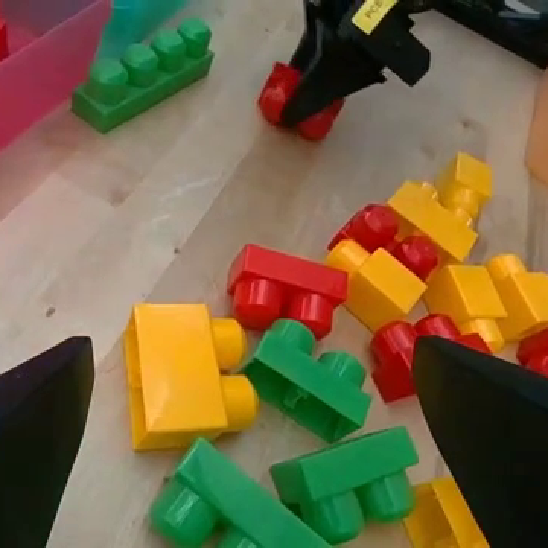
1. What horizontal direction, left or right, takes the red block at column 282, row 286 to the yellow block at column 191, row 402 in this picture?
left
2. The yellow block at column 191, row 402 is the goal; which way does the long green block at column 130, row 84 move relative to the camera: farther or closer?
closer
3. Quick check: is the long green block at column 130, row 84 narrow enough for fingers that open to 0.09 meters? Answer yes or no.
yes
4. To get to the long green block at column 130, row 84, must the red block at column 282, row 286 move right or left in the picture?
left
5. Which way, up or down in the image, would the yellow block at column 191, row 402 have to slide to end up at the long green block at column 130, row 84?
up
